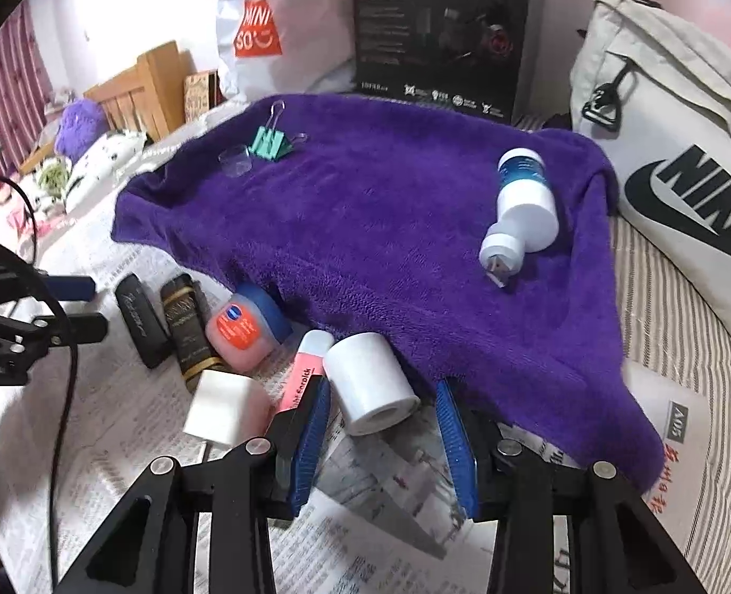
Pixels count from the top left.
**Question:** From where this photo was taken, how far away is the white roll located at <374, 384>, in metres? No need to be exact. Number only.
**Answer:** 0.11

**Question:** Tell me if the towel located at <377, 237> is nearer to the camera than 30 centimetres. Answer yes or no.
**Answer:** Yes.

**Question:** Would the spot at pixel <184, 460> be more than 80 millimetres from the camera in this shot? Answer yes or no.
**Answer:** Yes.

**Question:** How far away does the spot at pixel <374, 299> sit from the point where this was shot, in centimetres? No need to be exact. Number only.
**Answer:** 12

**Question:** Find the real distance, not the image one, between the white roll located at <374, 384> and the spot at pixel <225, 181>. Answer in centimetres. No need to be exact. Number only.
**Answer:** 23

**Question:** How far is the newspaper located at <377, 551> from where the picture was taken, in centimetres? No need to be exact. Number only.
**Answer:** 9

